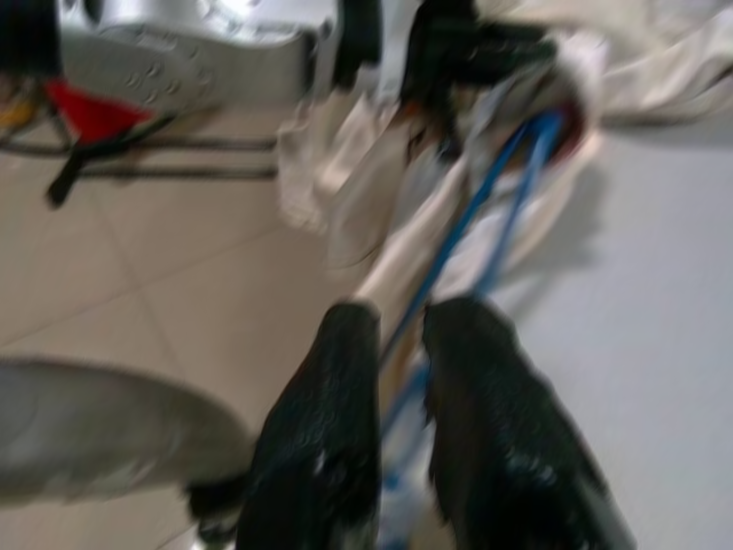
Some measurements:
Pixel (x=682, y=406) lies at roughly 20 cm from the camera.
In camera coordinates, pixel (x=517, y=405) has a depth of 6 cm.
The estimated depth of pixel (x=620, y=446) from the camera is 18 cm.
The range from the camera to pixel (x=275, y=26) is 20 cm.
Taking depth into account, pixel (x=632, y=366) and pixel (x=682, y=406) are 2 cm apart.
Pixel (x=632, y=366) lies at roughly 21 cm from the camera.
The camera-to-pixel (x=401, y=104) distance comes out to 25 cm.
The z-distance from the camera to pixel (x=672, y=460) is 18 cm.
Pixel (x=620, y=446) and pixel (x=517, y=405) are 15 cm apart.
